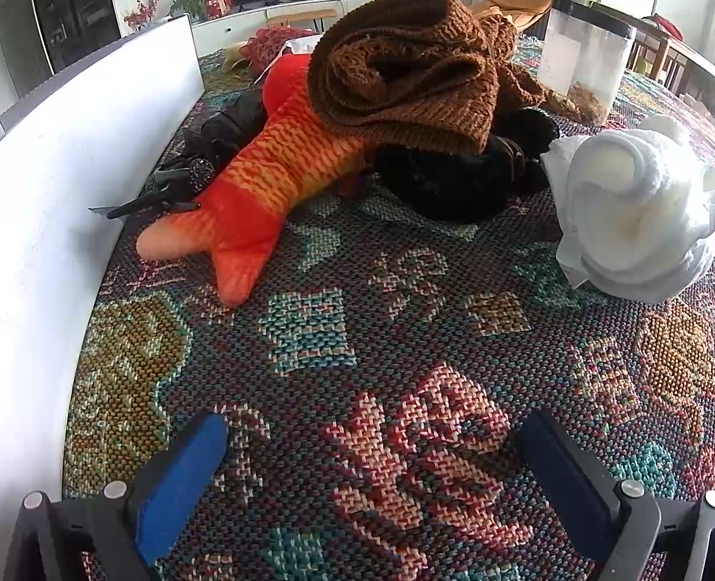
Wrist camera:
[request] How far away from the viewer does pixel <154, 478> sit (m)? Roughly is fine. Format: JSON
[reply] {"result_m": 0.07}
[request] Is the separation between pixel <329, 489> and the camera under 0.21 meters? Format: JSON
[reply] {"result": true}
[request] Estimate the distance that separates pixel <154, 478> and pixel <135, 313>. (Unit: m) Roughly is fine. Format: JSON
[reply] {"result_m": 0.10}
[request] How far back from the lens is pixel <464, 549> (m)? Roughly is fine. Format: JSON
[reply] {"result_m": 0.08}
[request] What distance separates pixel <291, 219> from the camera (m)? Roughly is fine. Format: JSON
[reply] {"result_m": 0.17}
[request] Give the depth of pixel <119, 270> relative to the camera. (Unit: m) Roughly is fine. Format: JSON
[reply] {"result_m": 0.16}
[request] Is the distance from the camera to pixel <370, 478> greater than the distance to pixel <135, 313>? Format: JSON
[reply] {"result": false}
